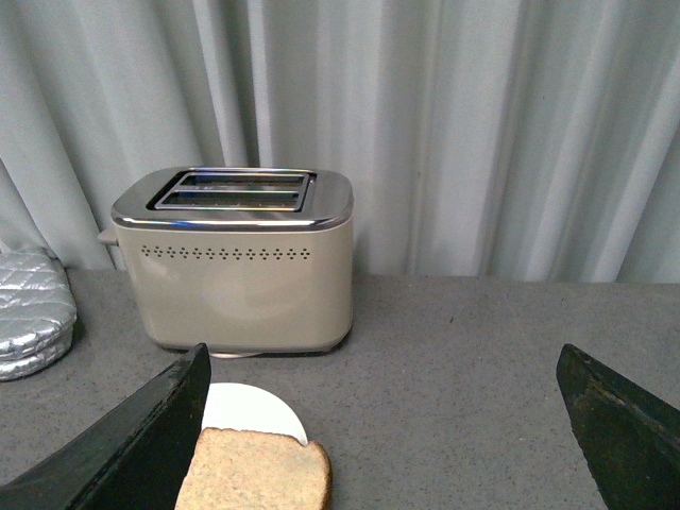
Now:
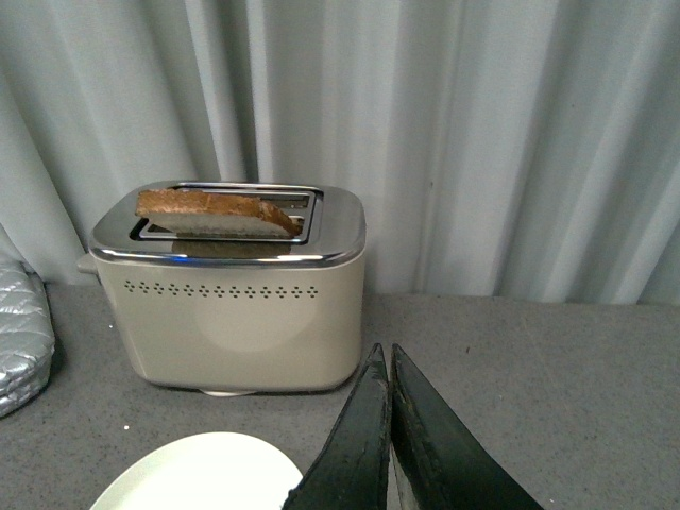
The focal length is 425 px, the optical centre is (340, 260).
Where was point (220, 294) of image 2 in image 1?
[224, 257]
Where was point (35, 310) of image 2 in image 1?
[58, 286]
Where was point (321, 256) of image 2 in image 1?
[312, 221]
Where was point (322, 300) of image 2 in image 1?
[314, 261]
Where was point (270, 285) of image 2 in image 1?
[268, 247]
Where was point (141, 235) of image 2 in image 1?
[156, 206]
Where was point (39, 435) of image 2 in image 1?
[64, 388]
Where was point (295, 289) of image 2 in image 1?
[290, 251]
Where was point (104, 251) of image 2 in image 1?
[124, 219]
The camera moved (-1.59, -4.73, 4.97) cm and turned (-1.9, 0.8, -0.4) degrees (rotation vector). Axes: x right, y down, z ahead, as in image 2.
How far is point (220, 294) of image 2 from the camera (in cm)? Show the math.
Match in image 1: (224, 257)
Lens distortion: small
Without the rotation = (224, 257) rotated by (1.9, -0.8, 0.4) degrees = (218, 242)
Disparity in y = 242 − 294 = -52 px
Pixels from centre = 242 − 260 = -18 px
Depth = (focal length × move down − pixels from centre × move ahead) / disparity = (425 × (-4.73) − (-18) × 4.97) / (-52) = (-2010.25 − (-89.46)) / (-52) = -1920.79 / (-52) = 36.9 cm
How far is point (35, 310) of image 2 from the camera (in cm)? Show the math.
Match in image 1: (58, 286)
Lens distortion: small
Without the rotation = (58, 286) rotated by (1.9, -0.8, 0.4) degrees = (50, 270)
Disparity in y = 270 − 310 = -40 px
Pixels from centre = 270 − 260 = 10 px
Depth = (focal length × move down − pixels from centre × move ahead) / disparity = (425 × (-4.73) − 10 × 4.97) / (-40) = (-2010.25 − 49.7) / (-40) = -2059.95 / (-40) = 51.5 cm
